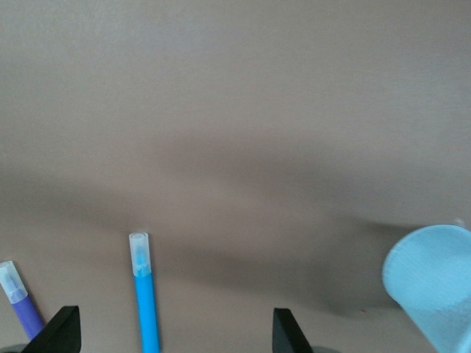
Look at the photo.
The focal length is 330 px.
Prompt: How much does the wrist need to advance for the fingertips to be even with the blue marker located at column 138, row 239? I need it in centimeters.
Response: 11.0 centimeters.

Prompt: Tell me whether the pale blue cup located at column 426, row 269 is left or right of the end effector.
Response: Right.

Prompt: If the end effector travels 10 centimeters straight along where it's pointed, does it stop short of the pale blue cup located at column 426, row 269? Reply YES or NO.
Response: NO.

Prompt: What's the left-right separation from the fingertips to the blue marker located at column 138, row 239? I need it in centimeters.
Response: Left: 4.1 centimeters.

